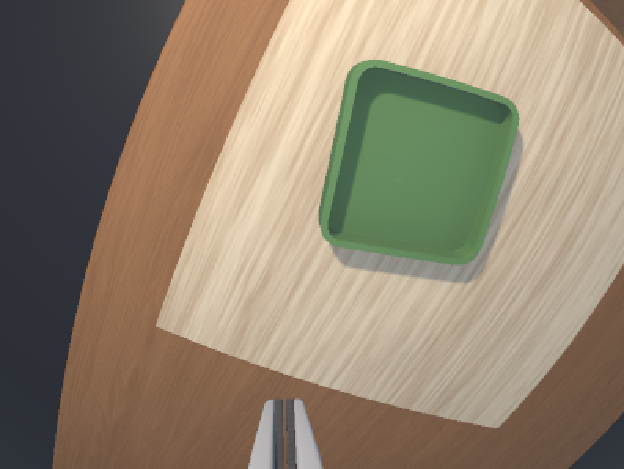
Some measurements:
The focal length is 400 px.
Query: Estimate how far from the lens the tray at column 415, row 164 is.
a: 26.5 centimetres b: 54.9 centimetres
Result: a
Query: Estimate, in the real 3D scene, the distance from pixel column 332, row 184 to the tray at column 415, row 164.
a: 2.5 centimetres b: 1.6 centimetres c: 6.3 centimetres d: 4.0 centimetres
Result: c
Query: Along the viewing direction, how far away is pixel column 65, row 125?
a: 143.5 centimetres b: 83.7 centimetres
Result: b
